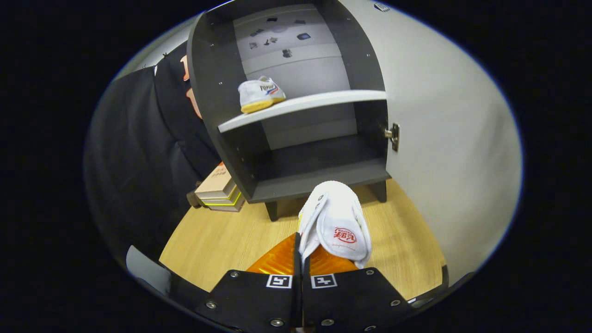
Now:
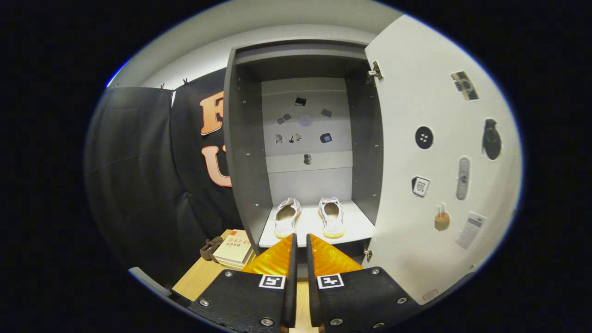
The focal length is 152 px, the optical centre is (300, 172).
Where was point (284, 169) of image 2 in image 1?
[263, 67]
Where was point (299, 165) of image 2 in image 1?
[279, 59]
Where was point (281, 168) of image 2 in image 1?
[260, 66]
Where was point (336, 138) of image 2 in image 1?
[315, 35]
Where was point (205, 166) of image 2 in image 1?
[192, 107]
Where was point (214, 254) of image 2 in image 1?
[199, 190]
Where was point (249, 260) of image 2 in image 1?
[238, 187]
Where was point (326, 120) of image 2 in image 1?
[301, 25]
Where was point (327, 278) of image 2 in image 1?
on the gripper
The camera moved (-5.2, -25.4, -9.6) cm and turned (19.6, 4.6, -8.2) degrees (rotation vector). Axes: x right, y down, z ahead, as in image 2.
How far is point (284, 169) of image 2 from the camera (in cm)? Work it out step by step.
Same point in image 1: (263, 67)
Lens distortion: too large to triangulate
Depth by eye ≈ 59.2 cm
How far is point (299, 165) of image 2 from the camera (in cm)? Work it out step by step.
Same point in image 1: (279, 59)
Lens distortion: too large to triangulate
Depth by eye ≈ 59.0 cm
